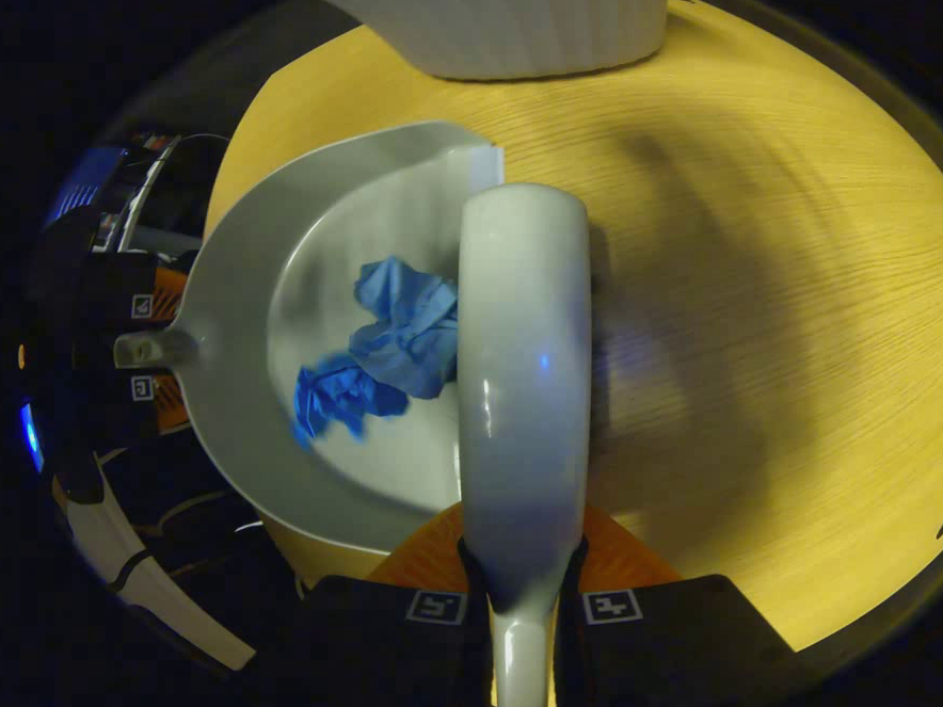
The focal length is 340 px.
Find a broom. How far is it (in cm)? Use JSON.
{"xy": [524, 351], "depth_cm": 9.5}
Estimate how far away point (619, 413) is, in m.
0.14
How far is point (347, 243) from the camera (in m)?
0.16
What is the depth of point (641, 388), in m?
0.13
